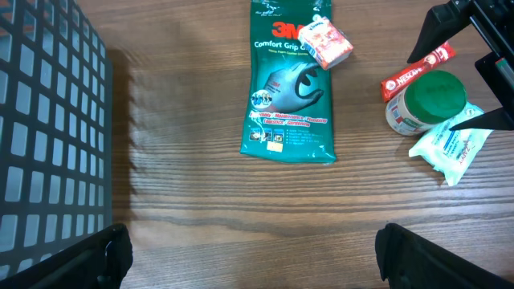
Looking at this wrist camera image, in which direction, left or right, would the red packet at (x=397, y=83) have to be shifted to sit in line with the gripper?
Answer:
left
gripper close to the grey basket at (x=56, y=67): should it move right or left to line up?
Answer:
left
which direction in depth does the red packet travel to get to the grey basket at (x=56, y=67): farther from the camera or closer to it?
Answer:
closer
